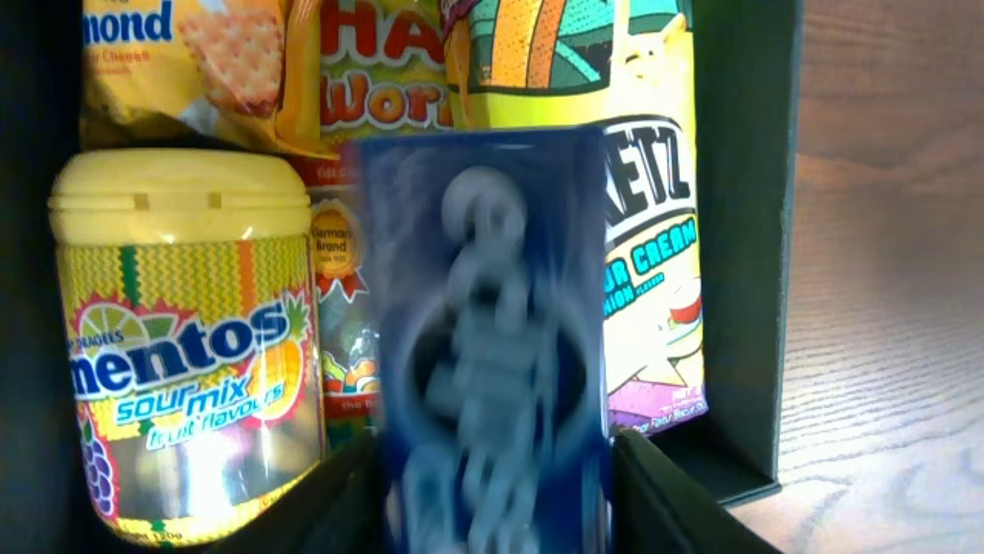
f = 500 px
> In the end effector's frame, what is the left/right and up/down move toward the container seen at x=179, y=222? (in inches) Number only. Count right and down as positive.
[-2.6, -1.4]
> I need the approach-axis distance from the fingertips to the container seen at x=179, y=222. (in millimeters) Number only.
29
